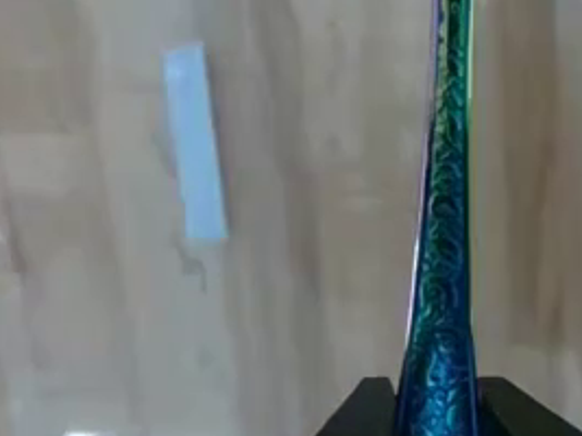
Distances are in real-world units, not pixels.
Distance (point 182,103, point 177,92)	0.2 centimeters
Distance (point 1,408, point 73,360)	2.7 centimeters
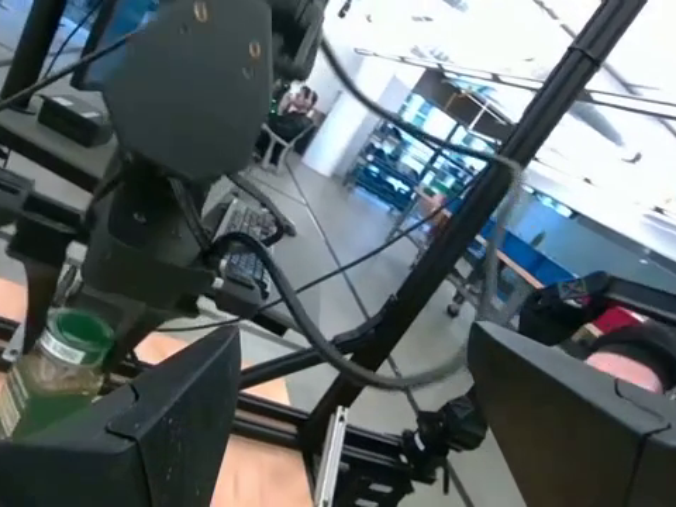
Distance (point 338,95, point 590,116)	263.3 centimeters
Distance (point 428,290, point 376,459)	33.6 centimeters
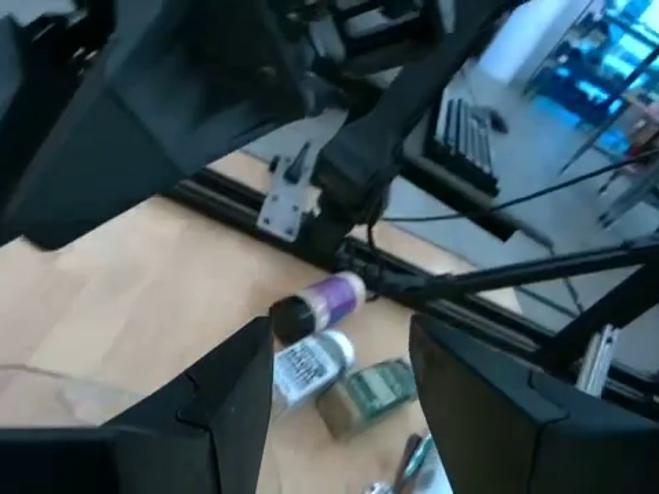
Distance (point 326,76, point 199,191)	41.8 centimeters
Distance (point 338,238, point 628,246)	31.9 centimeters
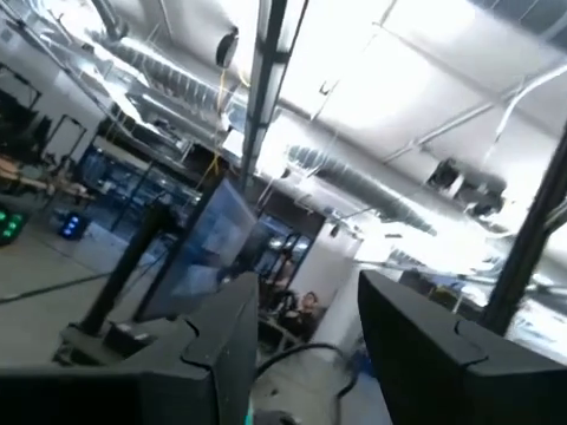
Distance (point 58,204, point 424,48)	513.0 centimeters
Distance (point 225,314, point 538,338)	563.1 centimeters
